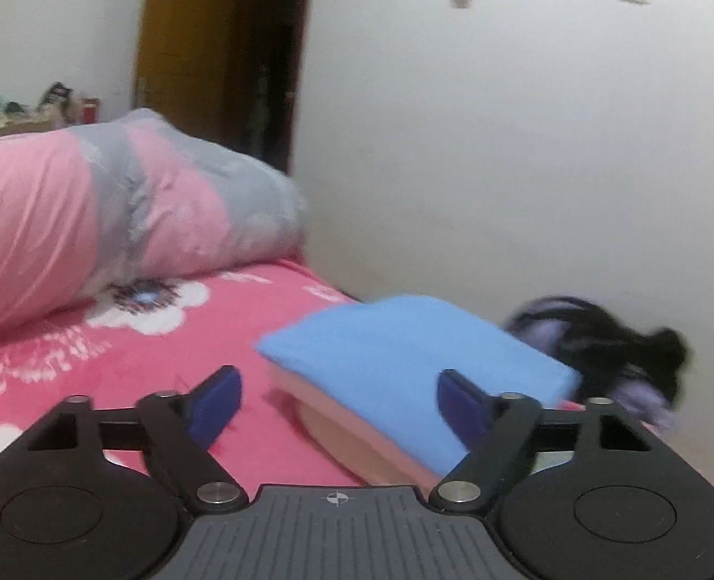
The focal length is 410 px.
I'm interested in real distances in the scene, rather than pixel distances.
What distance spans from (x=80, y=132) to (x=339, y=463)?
629mm

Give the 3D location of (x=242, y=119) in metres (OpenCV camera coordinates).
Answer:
(-0.679, -1.017, 2.236)

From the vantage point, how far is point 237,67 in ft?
6.784

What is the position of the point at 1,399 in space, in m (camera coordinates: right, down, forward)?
(-0.438, 0.140, 0.351)

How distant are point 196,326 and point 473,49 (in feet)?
3.753

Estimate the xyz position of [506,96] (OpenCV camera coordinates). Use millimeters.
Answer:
(456, -578, 1078)

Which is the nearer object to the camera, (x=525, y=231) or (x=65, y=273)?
(x=65, y=273)

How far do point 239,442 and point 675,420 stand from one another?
1.217m

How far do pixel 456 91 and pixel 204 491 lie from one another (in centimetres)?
136.1

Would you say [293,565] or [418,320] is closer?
[293,565]

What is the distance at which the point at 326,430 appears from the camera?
409mm

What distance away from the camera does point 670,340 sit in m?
0.703

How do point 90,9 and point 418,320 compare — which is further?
point 90,9

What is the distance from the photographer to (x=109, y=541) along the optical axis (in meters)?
0.046

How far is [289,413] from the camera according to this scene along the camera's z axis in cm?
46.8

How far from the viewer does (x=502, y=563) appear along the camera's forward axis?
48 mm

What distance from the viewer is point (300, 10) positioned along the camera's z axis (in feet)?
5.274

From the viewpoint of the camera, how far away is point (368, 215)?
1.589 m

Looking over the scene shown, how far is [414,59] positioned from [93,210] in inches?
46.56

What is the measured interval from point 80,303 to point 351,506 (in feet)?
2.240

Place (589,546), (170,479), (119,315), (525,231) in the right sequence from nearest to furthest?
(589,546), (170,479), (119,315), (525,231)

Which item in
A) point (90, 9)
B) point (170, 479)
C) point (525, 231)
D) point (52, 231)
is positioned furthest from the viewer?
point (90, 9)

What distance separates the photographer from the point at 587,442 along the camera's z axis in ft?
0.255
